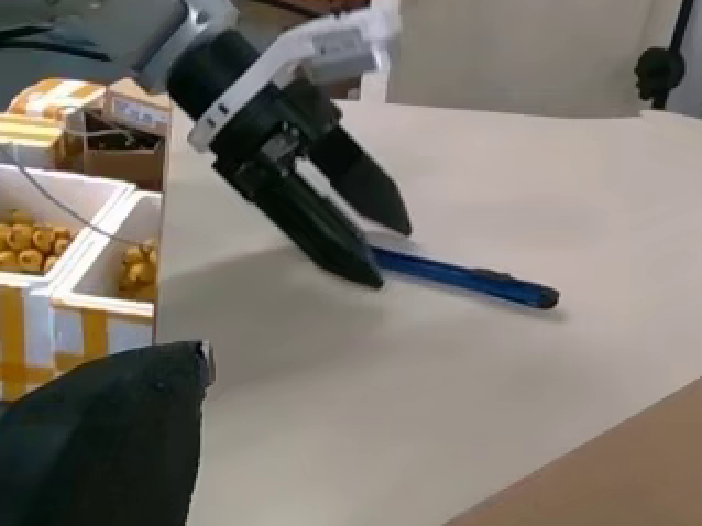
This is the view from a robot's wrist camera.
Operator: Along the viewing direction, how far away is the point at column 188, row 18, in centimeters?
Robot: Estimated at 42.9 centimeters.
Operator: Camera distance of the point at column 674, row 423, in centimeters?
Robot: Roughly 26.3 centimeters.
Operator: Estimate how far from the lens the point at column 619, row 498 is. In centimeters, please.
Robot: Close to 22.9 centimeters.
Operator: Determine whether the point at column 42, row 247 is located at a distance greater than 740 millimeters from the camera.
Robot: yes
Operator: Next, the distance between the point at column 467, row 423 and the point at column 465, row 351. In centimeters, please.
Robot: Just about 5.4 centimeters.
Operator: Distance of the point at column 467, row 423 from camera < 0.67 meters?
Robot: yes
